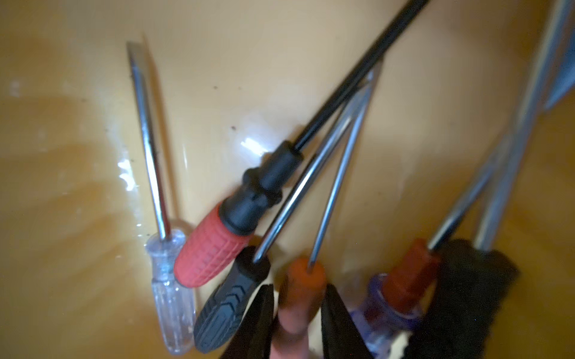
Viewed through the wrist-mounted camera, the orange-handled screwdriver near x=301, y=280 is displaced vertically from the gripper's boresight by 1.4 centimeters up.
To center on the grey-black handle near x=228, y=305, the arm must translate left.
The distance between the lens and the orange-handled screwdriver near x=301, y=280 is 8.5 centimeters.
